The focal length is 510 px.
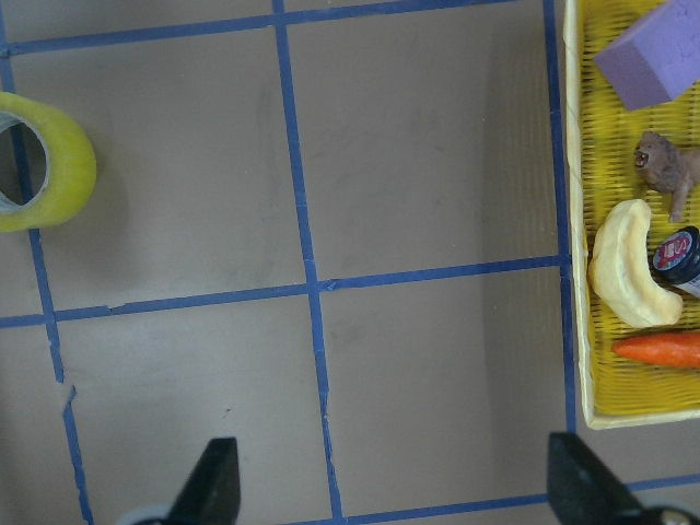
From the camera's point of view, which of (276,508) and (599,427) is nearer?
(599,427)

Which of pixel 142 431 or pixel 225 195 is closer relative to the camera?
pixel 225 195

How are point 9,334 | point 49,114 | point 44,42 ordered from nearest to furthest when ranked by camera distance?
point 49,114 < point 44,42 < point 9,334

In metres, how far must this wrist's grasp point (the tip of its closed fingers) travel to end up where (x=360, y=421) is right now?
0.348

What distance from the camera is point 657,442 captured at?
1.665 ft

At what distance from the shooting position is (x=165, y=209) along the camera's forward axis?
1.511 ft

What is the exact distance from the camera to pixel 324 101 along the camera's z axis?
0.450 metres

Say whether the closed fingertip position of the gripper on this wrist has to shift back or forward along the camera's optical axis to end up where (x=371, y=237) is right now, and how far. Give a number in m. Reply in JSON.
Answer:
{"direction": "forward", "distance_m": 0.309}

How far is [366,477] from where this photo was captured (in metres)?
0.503

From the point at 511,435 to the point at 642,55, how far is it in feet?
1.165

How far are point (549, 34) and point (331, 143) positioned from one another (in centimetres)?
21.5

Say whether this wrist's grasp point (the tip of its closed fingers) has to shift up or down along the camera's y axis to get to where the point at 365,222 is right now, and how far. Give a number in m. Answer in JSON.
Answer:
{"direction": "up", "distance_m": 0.096}

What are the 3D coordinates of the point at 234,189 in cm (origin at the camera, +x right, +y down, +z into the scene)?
(-10.5, -6.7, 45.9)

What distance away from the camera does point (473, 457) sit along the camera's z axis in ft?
1.652

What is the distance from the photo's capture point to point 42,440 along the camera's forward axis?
489mm

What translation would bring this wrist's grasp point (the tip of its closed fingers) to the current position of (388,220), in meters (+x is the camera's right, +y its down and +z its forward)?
(0.022, -0.098, 0.307)

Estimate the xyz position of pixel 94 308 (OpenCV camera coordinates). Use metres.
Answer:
(-0.238, 0.042, 0.471)

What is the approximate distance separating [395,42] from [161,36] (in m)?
0.203

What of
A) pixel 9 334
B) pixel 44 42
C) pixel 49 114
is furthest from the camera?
pixel 9 334

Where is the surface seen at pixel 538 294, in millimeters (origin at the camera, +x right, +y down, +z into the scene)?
(178, 29, 482)

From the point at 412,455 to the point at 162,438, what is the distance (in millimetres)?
245

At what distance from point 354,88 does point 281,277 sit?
183 mm

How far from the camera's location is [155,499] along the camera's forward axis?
1.643 ft

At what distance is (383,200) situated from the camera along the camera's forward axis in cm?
46.4

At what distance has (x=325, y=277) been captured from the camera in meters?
0.473

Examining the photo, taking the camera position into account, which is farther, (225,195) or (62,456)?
(62,456)

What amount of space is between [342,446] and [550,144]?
34.7 cm
